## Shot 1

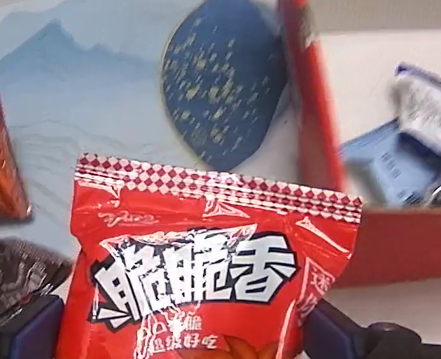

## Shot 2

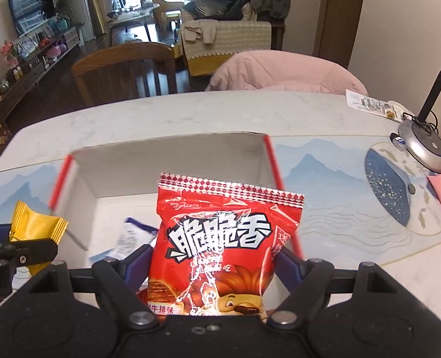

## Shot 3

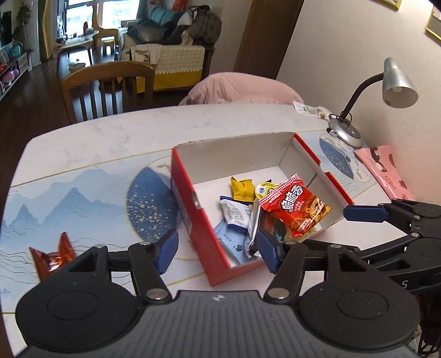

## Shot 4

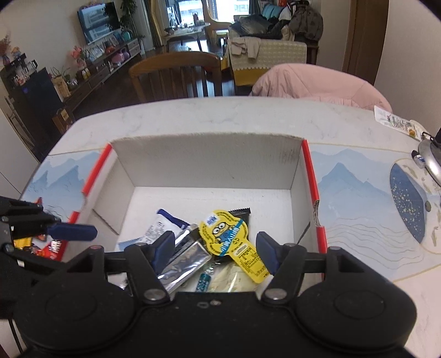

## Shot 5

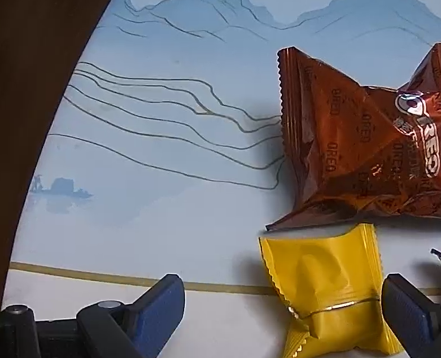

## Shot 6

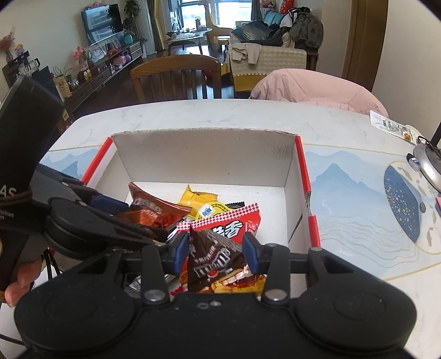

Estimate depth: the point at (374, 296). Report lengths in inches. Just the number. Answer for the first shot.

10.2

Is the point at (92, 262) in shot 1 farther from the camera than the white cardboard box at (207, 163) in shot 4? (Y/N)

N.

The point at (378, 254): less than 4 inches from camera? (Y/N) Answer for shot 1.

N.

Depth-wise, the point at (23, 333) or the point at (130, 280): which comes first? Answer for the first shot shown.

point at (23, 333)

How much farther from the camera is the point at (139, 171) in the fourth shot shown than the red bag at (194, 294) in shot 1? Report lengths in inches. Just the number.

7.3

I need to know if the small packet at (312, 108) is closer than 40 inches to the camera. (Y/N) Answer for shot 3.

Y.

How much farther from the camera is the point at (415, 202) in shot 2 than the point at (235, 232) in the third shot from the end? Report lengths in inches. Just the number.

4.7

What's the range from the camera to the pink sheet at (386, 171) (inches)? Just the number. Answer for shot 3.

25.0

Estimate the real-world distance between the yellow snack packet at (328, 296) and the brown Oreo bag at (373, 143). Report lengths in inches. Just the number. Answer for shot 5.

2.4

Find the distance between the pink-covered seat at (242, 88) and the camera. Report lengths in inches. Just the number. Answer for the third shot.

31.8

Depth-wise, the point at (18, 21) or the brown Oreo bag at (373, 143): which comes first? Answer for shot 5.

brown Oreo bag at (373, 143)

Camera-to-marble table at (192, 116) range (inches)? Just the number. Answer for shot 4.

18.4

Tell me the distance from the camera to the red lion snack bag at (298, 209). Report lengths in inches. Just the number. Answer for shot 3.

13.0

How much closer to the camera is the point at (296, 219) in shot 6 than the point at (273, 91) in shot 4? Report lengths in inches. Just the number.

16.1

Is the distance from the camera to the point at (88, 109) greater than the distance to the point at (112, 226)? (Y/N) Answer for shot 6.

Y.

